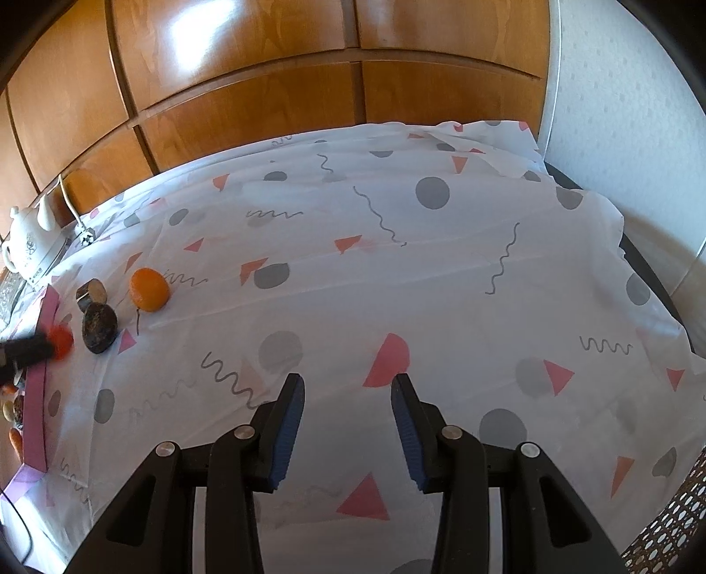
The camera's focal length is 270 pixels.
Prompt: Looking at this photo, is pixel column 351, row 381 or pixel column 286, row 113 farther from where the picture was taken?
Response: I'd go with pixel column 286, row 113.

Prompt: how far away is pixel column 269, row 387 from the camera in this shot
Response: 15.6 centimeters.

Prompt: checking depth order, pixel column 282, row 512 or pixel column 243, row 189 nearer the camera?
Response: Should be pixel column 282, row 512.

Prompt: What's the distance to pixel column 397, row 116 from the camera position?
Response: Close to 37.1 centimeters.

